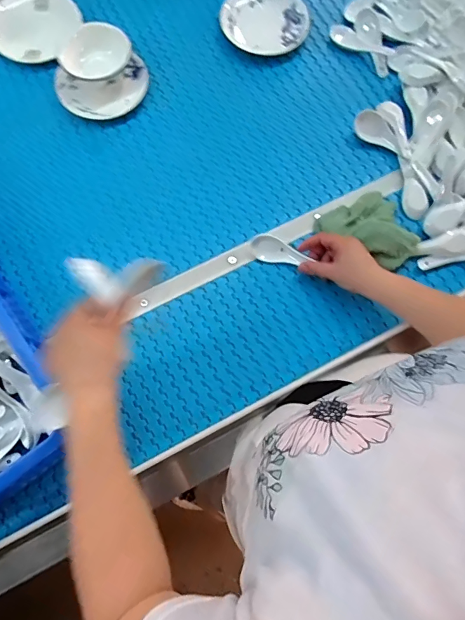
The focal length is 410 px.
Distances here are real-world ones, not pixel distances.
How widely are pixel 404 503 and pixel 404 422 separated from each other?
0.214ft

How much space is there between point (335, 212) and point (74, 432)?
487 mm

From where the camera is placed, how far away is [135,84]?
2.273 ft

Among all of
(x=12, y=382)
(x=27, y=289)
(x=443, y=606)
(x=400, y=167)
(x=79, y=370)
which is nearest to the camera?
(x=443, y=606)

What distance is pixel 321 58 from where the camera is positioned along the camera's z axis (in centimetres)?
73.3

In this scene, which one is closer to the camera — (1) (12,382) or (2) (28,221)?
(1) (12,382)

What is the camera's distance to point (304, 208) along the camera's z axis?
0.663 metres

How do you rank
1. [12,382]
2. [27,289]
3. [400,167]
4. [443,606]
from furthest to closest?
1. [400,167]
2. [27,289]
3. [12,382]
4. [443,606]

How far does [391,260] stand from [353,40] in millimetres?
421

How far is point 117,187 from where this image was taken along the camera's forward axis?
26.00 inches

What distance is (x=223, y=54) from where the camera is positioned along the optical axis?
71.9cm

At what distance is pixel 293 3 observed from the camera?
73.0cm

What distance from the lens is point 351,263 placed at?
1.871 ft

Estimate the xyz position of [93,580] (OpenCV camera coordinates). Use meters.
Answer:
(-0.114, 0.221, 0.334)

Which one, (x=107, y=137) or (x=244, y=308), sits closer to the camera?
(x=244, y=308)

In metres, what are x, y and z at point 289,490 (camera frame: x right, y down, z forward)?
(0.037, 0.117, 0.266)

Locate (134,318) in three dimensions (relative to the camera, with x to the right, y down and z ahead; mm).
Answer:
(-146, 13, 610)

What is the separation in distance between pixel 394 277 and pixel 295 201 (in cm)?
20.8

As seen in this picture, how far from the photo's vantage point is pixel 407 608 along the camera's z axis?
17.0cm

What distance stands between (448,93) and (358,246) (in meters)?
0.328

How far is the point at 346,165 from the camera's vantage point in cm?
68.4

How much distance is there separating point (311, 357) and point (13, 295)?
44.6cm

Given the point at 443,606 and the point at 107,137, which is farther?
the point at 107,137
